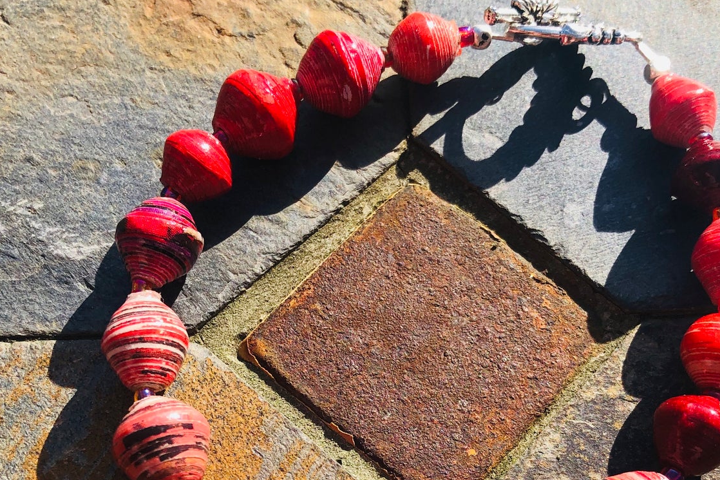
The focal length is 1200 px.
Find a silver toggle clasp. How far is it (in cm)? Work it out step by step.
Location: (567, 30)
Edges: (486, 9), (669, 60)
Span in the image = sqrt((669 - 486)^2 + (60 - 9)^2) = 190 px
Actual span: about 2.5 cm
Depth = focal length * actual span / span in the image = 1200 * 2.5 / 190 = 15.8 cm
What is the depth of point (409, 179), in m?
0.152
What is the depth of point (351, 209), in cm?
14.9
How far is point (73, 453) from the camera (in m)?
0.133
